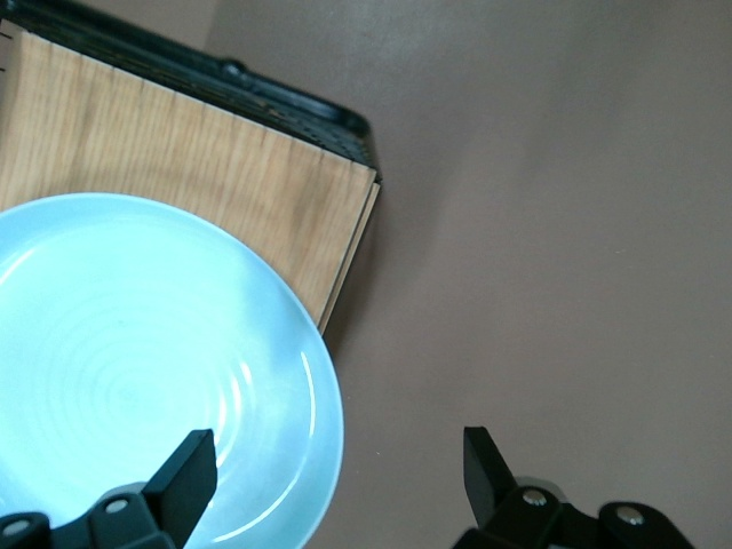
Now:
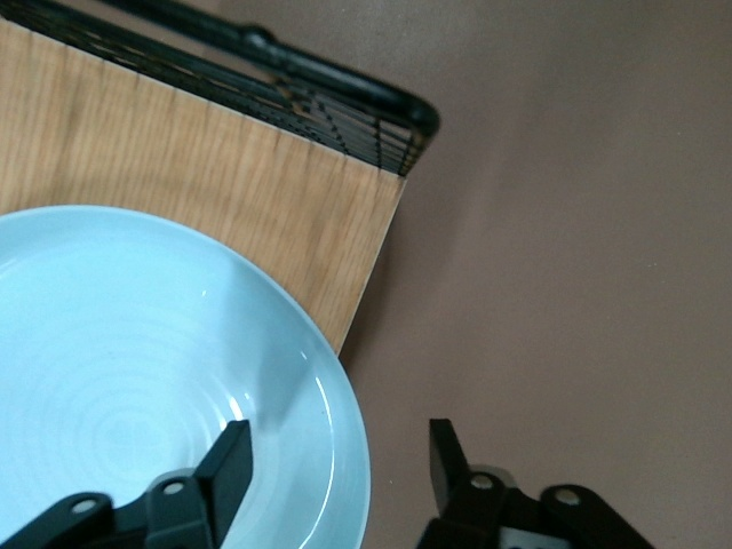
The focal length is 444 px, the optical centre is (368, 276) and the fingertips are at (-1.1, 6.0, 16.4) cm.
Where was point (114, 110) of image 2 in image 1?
[123, 110]
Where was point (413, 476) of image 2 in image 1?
[399, 448]
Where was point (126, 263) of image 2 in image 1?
[134, 243]
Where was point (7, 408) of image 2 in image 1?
[32, 370]
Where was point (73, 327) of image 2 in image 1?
[88, 299]
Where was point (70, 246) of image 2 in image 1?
[86, 228]
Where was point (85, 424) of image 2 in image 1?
[99, 384]
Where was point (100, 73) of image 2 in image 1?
[110, 79]
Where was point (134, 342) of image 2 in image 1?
[141, 312]
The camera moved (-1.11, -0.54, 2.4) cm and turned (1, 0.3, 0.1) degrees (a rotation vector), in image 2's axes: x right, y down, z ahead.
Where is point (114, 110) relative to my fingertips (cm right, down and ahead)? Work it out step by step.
Same point in image 1: (123, 110)
Lens distortion: small, but the point shifts too little to triangulate reliably
Depth ≈ 14.8 cm
Right of the camera = (x - centre x) · depth / focal length = (114 - 368) · 14.8 / 444 = -8.5 cm
Down from the camera = (y - centre y) · depth / focal length = (110 - 276) · 14.8 / 444 = -5.5 cm
From the fingertips = (right, down, depth) - fingertips = (-8.5, -5.5, 14.8) - (-1.1, 6.0, 16.4) = (-7.4, -11.5, -1.6) cm
Is that point where the fingertips would close? no
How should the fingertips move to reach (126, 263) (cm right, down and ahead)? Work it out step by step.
Same point in image 1: (134, 243)
Lens distortion: small
Without the rotation = (134, 243) rotated by (-1, -0.3, -0.1) degrees = (131, 251)
Parallax in y = 251 - 263 = -12 px
Pixels from centre = 251 - 276 = -25 px
Depth = (focal length · move down - pixels from centre · move ahead) / parallax = (444 · (-0.54) - (-25) · 2.4) / (-12) = (-239.76 - (-60)) / (-12) = -179.76 / (-12) = 15.0 cm
Right of the camera = (x - centre x) · depth / focal length = (126 - 368) · 15.0 / 444 = -8.2 cm
Down from the camera = (y - centre y) · depth / focal length = (263 - 276) · 15.0 / 444 = -0.4 cm
From the fingertips = (right, down, depth) - fingertips = (-8.2, -0.4, 15.0) - (-1.1, 6.0, 16.4) = (-7.1, -6.4, -1.4) cm
Is that point where the fingertips would close? no
